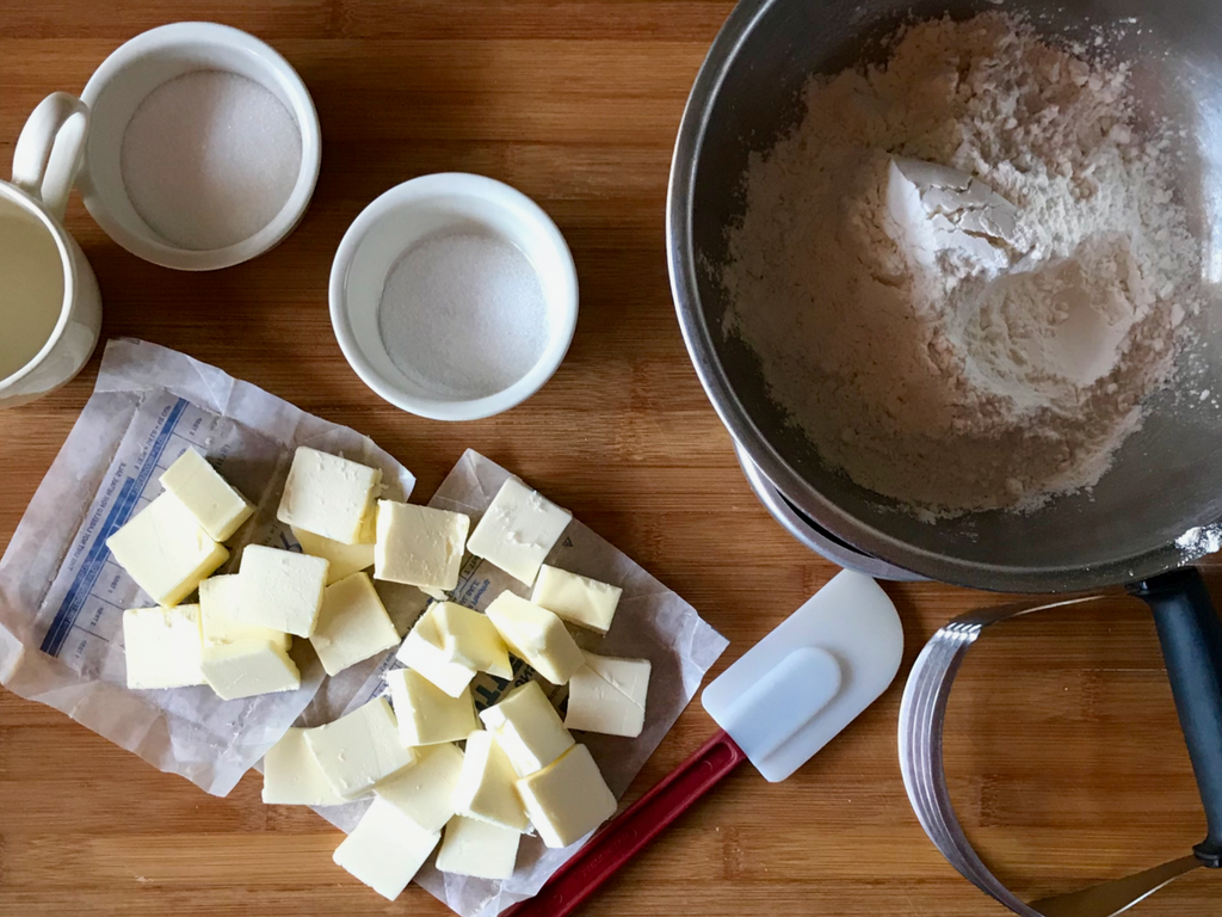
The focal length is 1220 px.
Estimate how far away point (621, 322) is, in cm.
46.5
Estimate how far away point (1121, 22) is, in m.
0.417
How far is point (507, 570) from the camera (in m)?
0.459
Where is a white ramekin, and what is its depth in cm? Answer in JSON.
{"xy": [146, 79], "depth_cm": 44.3}
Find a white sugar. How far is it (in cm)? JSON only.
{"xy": [210, 159], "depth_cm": 45.1}
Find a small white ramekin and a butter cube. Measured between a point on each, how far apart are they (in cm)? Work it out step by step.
Small white ramekin: at (407, 232), depth ~ 44.5 cm
Butter cube: at (166, 551), depth ~ 45.5 cm
Gap in the image plane ~ 14.9 cm
Depth gap = 45.5 - 44.5 = 1.0 cm
Total distance = sqrt(gap in the image plane**2 + depth gap**2) = sqrt(14.9**2 + 1.0**2) = 14.9 cm
